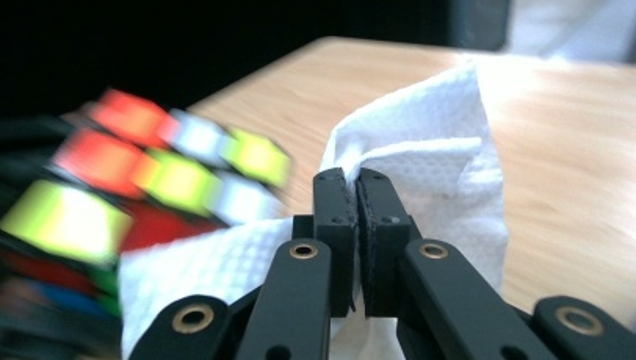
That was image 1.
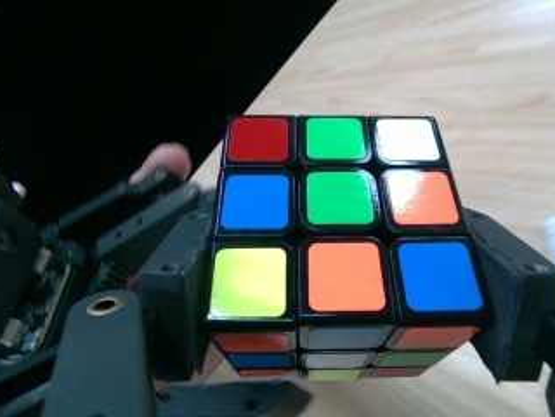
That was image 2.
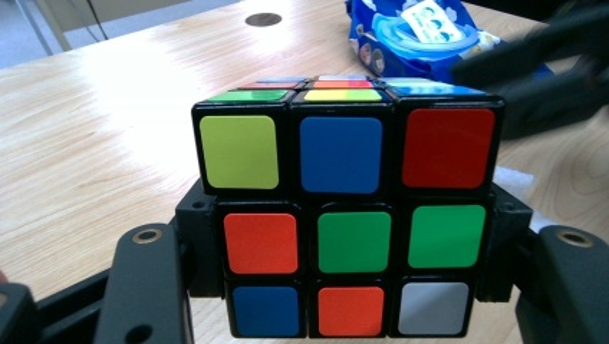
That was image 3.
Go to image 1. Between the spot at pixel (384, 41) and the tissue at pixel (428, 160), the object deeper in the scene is the spot at pixel (384, 41).
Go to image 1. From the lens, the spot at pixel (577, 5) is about 2153mm away.
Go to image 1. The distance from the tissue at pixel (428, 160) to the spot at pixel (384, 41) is 1407mm.
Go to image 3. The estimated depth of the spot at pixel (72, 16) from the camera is 1201mm.
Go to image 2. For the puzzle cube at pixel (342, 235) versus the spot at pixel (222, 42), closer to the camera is the puzzle cube at pixel (342, 235).
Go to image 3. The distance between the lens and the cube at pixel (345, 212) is 64mm.
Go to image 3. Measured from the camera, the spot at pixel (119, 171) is 224mm away.
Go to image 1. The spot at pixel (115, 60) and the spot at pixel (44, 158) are 821mm apart.
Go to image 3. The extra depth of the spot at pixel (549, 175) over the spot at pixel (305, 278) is 142mm.
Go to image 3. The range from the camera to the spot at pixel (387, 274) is 67mm.
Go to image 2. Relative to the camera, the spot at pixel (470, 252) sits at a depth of 80mm.
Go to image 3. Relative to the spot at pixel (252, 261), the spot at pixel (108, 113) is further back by 205mm.
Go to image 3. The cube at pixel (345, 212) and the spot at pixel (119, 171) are 214mm apart.
